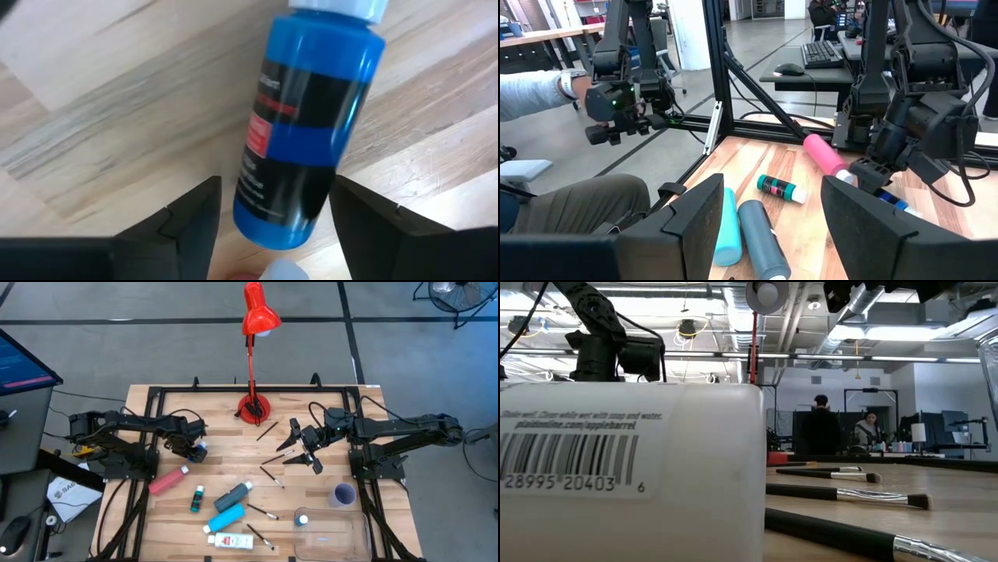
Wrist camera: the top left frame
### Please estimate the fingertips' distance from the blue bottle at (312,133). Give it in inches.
1.6

